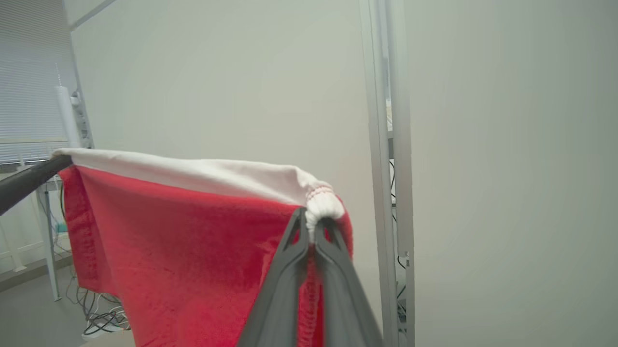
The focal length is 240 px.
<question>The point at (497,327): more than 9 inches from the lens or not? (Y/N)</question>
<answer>Y</answer>
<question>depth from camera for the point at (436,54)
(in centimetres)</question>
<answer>42.7 centimetres</answer>
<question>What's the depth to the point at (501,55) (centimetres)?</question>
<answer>38.5 centimetres</answer>
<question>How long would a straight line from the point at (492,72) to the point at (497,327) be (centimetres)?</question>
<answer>48.4 centimetres</answer>
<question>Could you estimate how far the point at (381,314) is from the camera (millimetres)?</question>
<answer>556 millimetres</answer>
